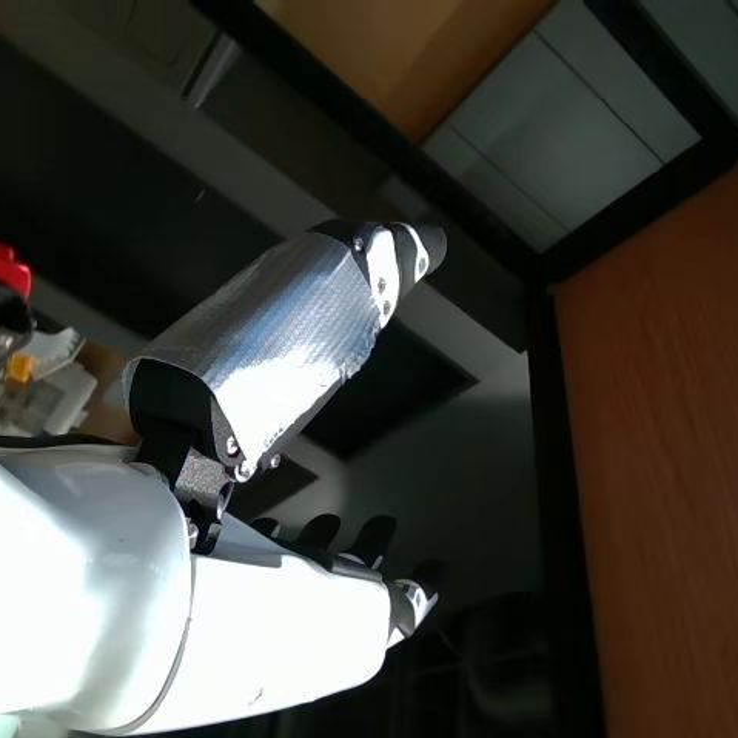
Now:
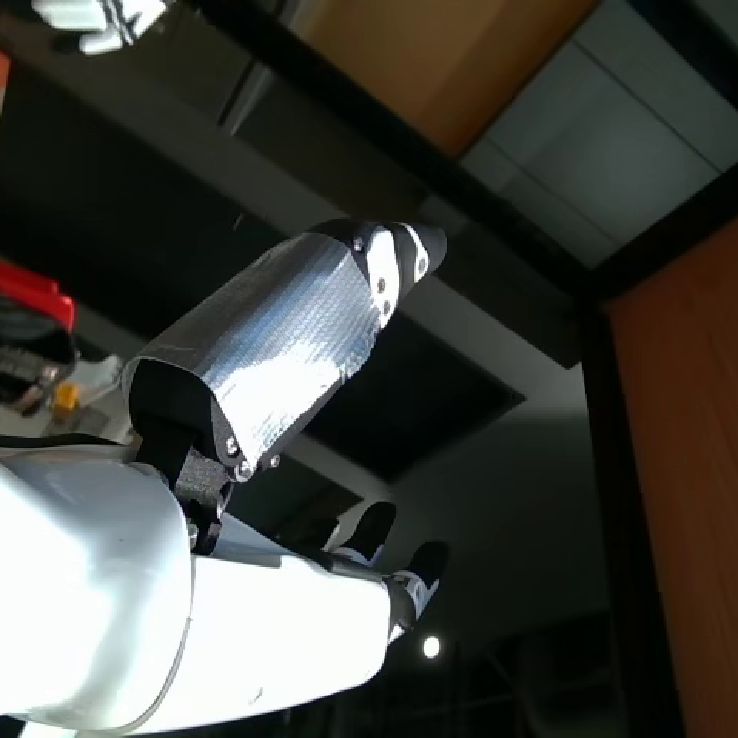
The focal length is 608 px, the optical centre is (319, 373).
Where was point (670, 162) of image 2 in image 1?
[622, 156]
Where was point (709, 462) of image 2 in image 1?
[635, 433]
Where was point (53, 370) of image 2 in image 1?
[8, 339]
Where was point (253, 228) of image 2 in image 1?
[213, 203]
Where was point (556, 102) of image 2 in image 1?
[517, 91]
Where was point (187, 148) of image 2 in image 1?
[149, 119]
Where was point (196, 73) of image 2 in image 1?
[160, 42]
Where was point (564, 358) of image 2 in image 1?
[515, 342]
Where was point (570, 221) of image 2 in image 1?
[527, 209]
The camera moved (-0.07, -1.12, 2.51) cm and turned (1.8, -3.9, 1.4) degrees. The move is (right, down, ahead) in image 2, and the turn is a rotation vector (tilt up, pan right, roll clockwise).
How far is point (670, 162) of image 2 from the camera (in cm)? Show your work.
Match in image 1: (622, 156)
Lens distortion: small
Corrected for the turn = (622, 156) rotated by (-1.8, 3.9, -1.4) degrees = (666, 162)
Parallax in x = 666 - 670 = -4 px, too small to triangulate
Depth: about 193.0 cm
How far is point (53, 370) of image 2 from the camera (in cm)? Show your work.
Match in image 1: (8, 339)
Lens distortion: small
Corrected for the turn = (8, 339) rotated by (-1.8, 3.9, -1.4) degrees = (58, 366)
Parallax in x = 58 - 53 = 5 px, too small to triangulate
Depth: about 137.5 cm
